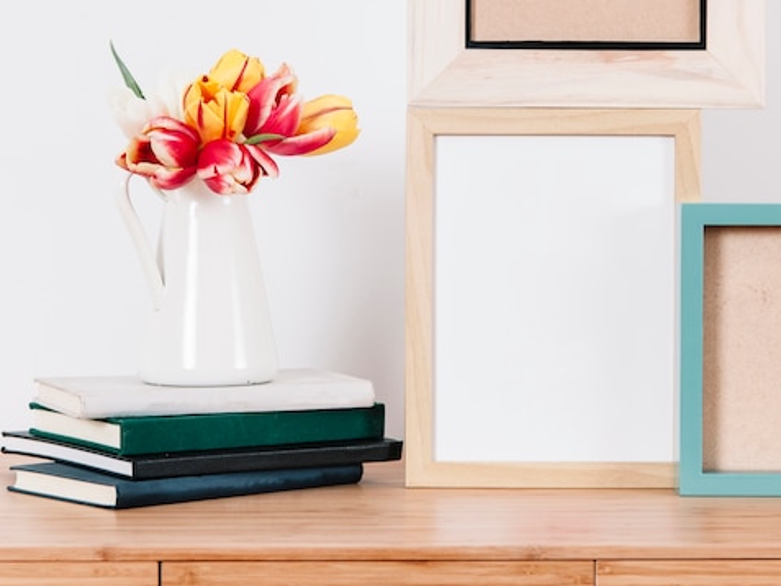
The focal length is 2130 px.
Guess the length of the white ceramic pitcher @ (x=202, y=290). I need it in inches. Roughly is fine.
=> Roughly 5 in
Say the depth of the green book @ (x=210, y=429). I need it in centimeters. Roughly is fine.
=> Roughly 142 cm
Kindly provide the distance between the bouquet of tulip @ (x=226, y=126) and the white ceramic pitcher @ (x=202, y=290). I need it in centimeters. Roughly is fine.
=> Roughly 12 cm
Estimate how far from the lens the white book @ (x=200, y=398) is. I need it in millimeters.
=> Roughly 1428 mm
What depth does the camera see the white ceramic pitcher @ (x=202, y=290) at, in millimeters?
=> Roughly 1460 mm
